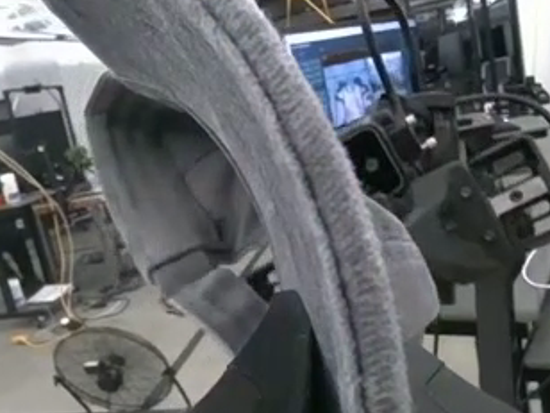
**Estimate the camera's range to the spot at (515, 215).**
around 12.8 in

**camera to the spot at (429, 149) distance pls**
around 14.8 in

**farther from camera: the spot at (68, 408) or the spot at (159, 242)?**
the spot at (68, 408)

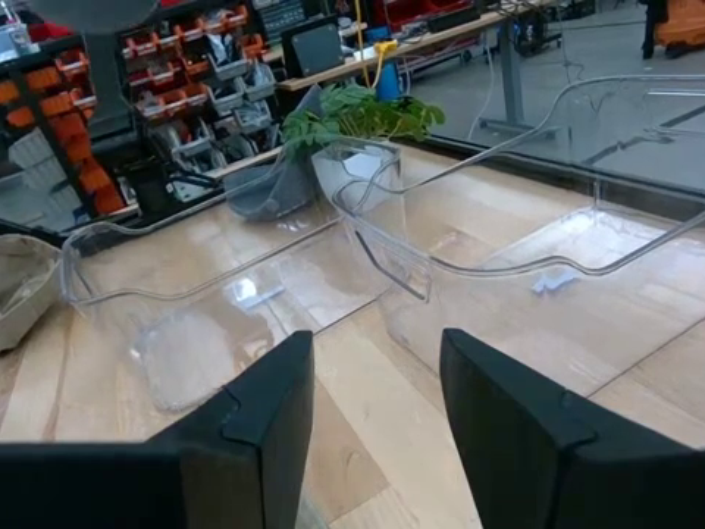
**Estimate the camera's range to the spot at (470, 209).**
around 18.9 in

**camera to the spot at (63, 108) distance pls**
around 100.8 in

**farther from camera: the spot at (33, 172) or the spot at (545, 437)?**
the spot at (33, 172)

